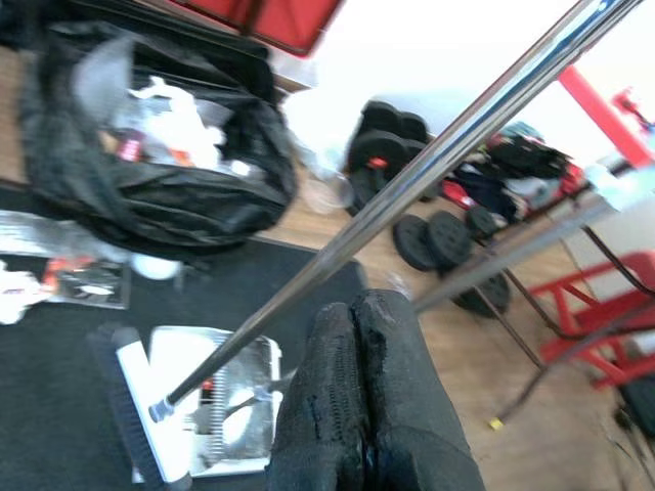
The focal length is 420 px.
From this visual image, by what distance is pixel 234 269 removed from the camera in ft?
2.982

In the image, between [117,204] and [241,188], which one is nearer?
[117,204]

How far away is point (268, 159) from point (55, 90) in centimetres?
37.9

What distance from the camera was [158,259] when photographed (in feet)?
2.572

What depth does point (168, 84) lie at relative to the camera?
80.4 cm

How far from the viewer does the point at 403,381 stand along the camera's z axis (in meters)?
0.066

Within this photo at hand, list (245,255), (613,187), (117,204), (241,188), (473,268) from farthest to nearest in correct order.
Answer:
(245,255) → (241,188) → (117,204) → (473,268) → (613,187)

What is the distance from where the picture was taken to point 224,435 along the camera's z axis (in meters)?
0.665

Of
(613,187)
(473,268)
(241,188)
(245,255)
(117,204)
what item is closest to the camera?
(613,187)

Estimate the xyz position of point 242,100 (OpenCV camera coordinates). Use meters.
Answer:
(-0.192, -0.293, 0.857)

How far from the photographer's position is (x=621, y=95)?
0.742 metres

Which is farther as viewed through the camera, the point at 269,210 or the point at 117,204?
the point at 269,210

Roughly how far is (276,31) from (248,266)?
647mm

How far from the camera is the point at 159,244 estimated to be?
742mm

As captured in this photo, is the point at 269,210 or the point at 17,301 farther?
the point at 269,210

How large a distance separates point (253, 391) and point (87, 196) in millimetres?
417

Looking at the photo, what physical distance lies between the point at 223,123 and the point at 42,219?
0.378 meters

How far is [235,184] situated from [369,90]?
616 millimetres

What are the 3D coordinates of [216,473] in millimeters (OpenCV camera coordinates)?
(-195, 385, 675)

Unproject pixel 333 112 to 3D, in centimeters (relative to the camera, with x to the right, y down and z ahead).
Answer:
(-0.3, -37.4, 119.1)

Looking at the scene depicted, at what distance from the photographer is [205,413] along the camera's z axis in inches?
28.25

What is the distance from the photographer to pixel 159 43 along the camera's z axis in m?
0.786

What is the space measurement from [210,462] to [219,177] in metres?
0.489
